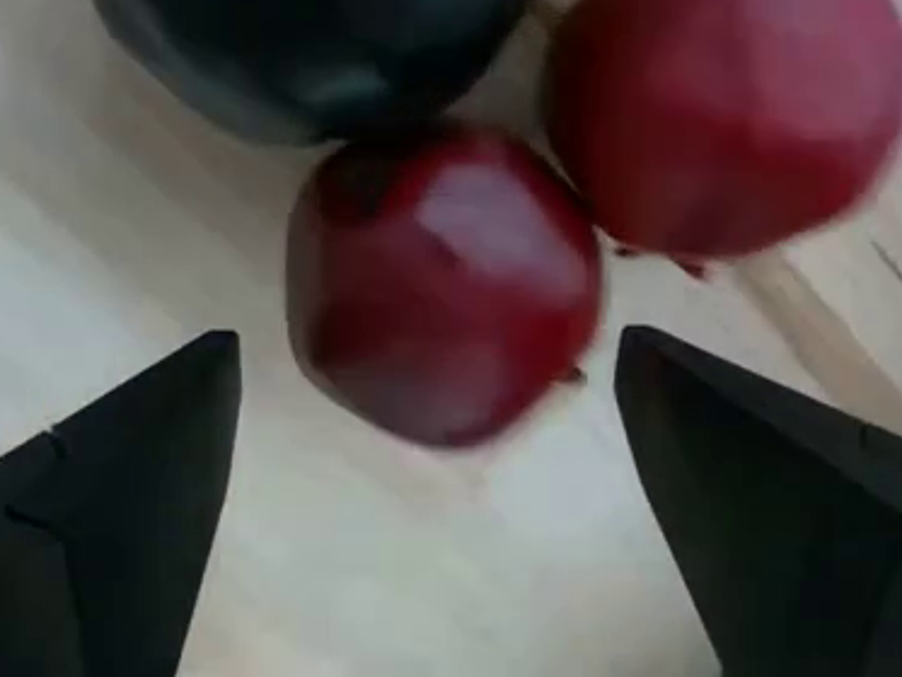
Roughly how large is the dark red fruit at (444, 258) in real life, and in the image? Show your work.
True size ≈ 4.2 cm
Opposite edges: (444, 129), (444, 443)
Apparent size = 443 − 129 = 314 px
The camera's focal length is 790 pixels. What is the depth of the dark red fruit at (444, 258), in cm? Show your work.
Distance = focal length × true size ÷ apparent size = 790 × 4.2 ÷ 314 = 10.6 cm
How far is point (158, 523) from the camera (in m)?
0.076
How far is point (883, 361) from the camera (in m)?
0.145
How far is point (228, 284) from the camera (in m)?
0.138
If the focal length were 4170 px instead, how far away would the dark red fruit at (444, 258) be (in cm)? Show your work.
Distance = focal length × true size ÷ apparent size = 4170 × 4.2 ÷ 314 = 55.8 cm
